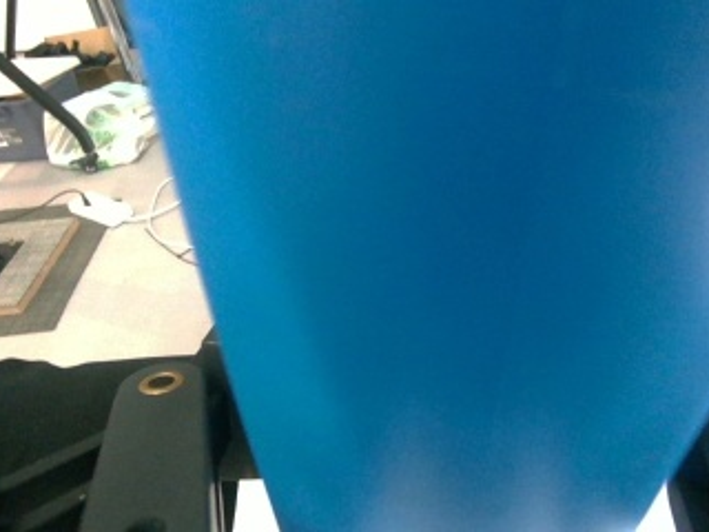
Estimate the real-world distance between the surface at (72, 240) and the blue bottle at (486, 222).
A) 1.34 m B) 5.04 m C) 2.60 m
C
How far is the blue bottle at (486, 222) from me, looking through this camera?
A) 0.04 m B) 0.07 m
A
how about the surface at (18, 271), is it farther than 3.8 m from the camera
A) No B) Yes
A
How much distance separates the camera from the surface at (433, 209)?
0.04 m
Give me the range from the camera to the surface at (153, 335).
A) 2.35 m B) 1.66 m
B
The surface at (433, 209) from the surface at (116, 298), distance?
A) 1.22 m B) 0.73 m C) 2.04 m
C
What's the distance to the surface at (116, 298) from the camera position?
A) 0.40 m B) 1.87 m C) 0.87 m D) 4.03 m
B
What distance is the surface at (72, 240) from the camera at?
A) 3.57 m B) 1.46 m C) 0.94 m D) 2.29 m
D
